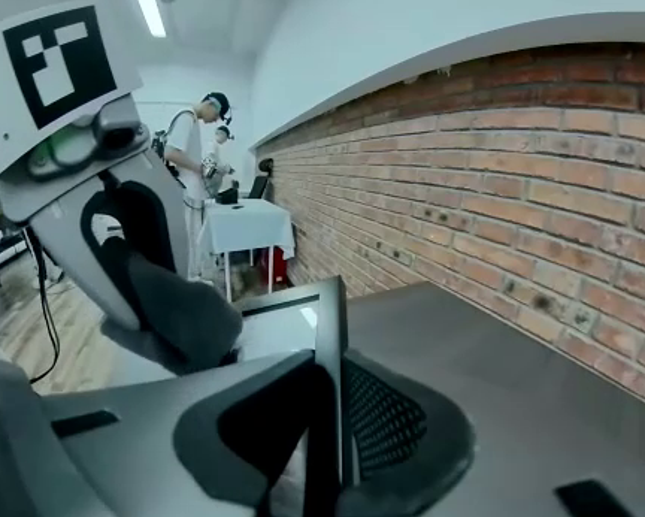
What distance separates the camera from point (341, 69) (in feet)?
2.72

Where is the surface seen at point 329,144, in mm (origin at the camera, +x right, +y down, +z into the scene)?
(36, -692, 1269)

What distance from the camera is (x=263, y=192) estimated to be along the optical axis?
8.542 feet

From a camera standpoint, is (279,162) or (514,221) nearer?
(514,221)

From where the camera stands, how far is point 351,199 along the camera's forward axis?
1.11m

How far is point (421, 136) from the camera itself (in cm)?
67.2

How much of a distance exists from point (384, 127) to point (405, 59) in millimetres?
328

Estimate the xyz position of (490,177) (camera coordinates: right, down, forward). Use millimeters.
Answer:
(444, -211, 487)

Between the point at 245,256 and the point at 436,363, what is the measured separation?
8.535 ft

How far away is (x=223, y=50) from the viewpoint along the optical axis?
2.77 meters

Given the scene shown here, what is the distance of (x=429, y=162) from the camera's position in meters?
0.66

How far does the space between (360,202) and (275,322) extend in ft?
3.17

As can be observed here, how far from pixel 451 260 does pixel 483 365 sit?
349 millimetres

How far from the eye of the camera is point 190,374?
0.13m

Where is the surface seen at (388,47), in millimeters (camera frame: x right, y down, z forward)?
(216, -705, 557)

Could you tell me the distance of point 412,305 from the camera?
0.56m

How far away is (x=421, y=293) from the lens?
2.048ft

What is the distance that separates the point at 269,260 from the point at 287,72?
159.0 centimetres

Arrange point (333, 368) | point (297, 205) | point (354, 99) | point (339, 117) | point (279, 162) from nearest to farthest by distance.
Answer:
point (333, 368)
point (354, 99)
point (339, 117)
point (297, 205)
point (279, 162)

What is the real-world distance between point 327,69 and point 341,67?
0.15 meters

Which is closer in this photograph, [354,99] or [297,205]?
[354,99]

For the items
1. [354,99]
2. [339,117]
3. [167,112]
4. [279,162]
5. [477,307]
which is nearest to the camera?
[477,307]
